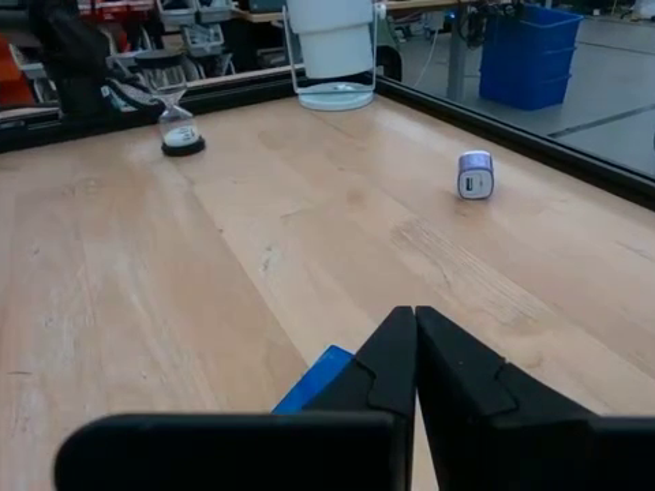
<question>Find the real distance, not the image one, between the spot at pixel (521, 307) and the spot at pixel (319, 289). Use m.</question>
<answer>0.126 m</answer>
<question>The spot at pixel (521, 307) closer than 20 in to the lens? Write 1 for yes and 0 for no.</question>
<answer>1</answer>
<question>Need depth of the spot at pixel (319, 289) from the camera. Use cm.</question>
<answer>28.8 cm</answer>
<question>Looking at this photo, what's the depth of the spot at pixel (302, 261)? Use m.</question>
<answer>0.315 m</answer>
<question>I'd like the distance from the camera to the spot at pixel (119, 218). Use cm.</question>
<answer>38.6 cm</answer>
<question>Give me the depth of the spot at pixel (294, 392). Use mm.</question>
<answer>205 mm</answer>
